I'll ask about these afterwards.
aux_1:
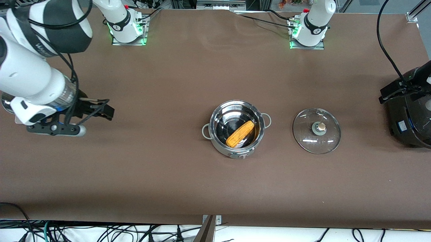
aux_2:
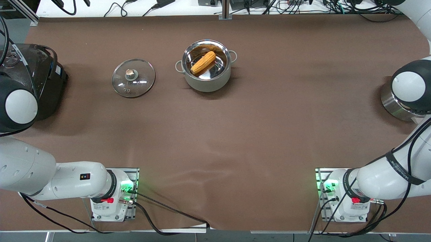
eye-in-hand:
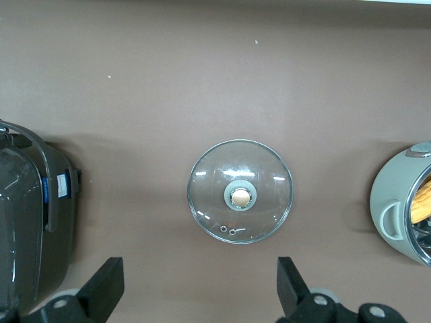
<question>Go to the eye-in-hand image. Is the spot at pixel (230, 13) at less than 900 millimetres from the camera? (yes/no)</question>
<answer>Yes.</answer>
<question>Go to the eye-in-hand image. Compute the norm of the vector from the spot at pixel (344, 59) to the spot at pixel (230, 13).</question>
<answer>Approx. 267 millimetres.</answer>
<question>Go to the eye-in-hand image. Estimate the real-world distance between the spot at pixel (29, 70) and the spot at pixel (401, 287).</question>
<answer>Approx. 987 millimetres.</answer>
